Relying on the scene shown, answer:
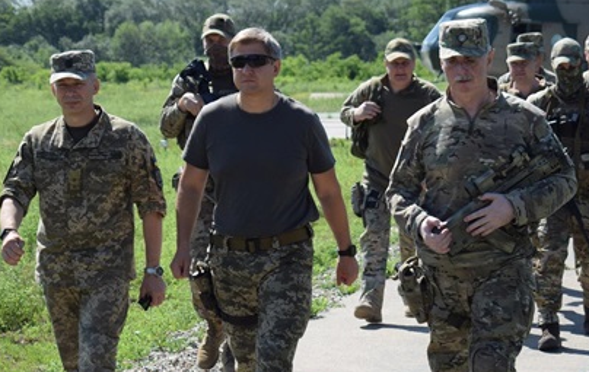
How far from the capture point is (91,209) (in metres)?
6.34

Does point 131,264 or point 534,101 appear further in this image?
point 534,101

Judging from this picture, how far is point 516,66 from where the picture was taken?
32.4 feet

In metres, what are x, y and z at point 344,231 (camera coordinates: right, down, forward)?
(0.23, 0.21, 6.20)

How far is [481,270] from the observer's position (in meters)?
5.82

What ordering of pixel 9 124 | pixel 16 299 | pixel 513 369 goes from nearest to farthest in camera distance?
pixel 513 369, pixel 16 299, pixel 9 124

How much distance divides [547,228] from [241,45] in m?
3.82

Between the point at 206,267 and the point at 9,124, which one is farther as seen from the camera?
the point at 9,124

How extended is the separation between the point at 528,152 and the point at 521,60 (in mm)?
4146

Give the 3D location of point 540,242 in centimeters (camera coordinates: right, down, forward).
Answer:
(166, 38, 922)

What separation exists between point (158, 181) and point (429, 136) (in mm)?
1360

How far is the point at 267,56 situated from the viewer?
235 inches

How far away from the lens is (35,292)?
37.6ft

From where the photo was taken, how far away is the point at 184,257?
20.3 ft

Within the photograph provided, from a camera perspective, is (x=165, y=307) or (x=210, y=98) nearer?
(x=210, y=98)

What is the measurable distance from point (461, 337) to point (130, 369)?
326 cm

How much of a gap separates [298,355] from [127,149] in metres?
2.90

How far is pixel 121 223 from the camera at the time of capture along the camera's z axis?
21.1 feet

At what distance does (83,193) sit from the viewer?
20.8 ft

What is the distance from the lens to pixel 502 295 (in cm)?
576

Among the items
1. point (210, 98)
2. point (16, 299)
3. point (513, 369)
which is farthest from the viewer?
point (16, 299)

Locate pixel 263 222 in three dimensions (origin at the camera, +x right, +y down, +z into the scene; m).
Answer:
(-0.14, 0.16, 6.00)

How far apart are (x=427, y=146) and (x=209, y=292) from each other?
119 cm
